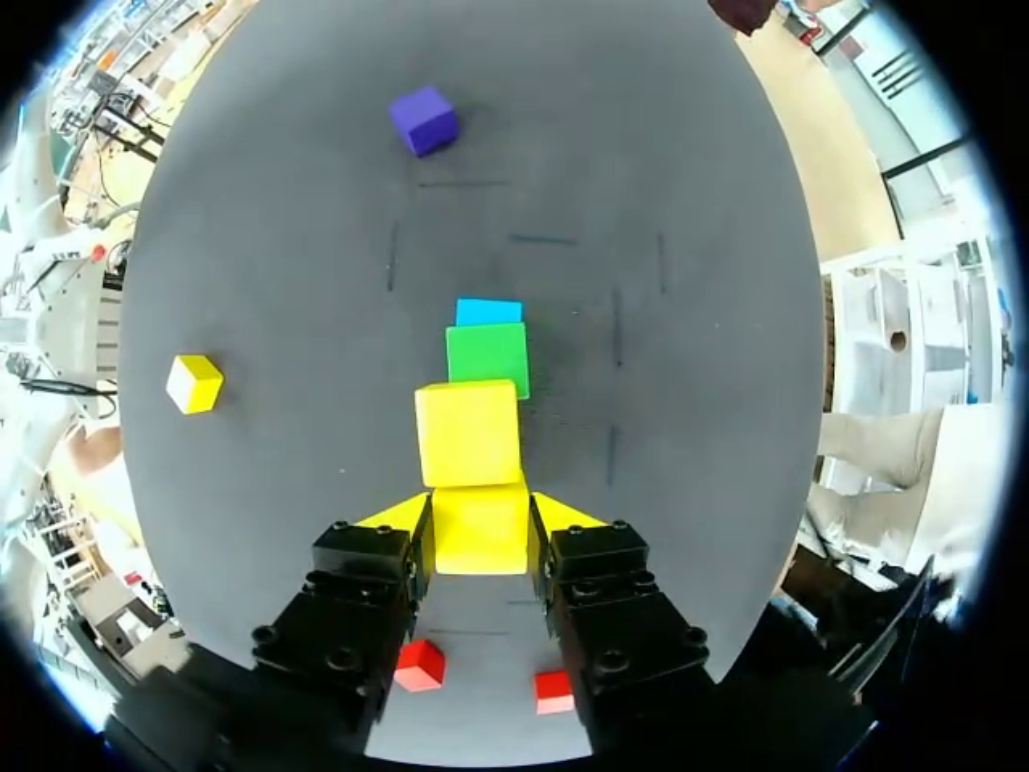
The distance from the blue cube at x=473, y=309 to the purple cube at x=423, y=116 is 12.2 cm.
The real width of the solid yellow cube at x=467, y=418 is roughly 3.0 cm.
Measured from the camera, the purple cube at x=423, y=116 is 15.1 cm away.
